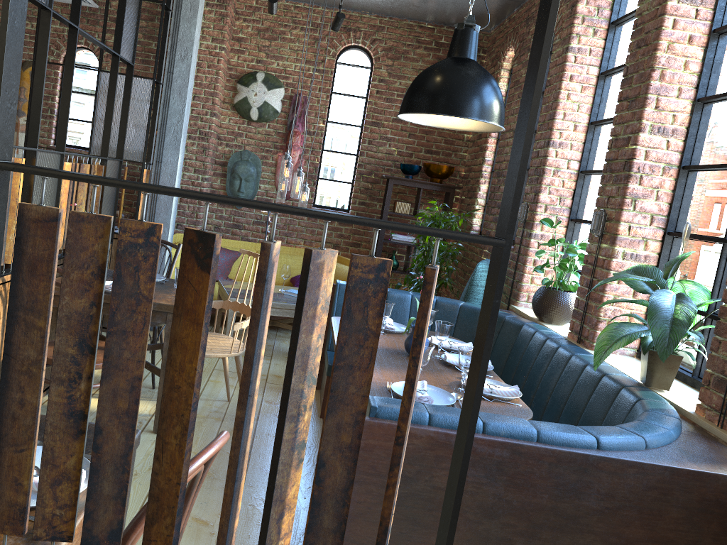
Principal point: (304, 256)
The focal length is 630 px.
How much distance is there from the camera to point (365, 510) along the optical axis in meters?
1.93

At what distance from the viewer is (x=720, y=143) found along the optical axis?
3.00m

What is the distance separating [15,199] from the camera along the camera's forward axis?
2923mm

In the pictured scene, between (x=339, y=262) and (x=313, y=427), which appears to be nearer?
(x=313, y=427)

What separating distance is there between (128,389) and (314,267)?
0.33 m

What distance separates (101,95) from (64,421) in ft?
14.8

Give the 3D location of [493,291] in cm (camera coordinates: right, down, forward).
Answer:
(27, 5, 88)

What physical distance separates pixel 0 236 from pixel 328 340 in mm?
3482

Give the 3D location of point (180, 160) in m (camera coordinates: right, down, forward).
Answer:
(-1.05, -0.82, 5.34)

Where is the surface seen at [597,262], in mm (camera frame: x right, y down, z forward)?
(1603, 32, 3420)

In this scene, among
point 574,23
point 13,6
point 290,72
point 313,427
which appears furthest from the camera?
point 290,72

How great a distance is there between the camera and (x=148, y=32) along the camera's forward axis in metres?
6.60

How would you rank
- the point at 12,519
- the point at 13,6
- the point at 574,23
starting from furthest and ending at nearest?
the point at 574,23 → the point at 12,519 → the point at 13,6

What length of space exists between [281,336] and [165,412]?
5.05 metres

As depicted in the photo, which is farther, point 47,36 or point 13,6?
point 47,36

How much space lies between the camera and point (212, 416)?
3.77 m

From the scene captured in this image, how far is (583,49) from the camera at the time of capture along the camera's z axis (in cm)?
433

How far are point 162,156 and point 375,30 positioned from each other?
2.81 meters

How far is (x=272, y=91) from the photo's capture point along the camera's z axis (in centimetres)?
653

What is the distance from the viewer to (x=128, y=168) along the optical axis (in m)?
6.77

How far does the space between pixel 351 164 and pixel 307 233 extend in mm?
901

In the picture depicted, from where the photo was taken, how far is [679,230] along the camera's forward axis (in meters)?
3.21
